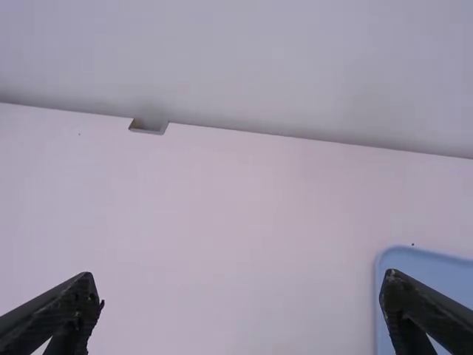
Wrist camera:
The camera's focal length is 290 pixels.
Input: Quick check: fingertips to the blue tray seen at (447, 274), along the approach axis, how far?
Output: 187 mm forward.
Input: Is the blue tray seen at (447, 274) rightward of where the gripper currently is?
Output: yes
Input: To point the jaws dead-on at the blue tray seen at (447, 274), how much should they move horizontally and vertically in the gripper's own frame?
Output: 246 mm right, then 173 mm down.
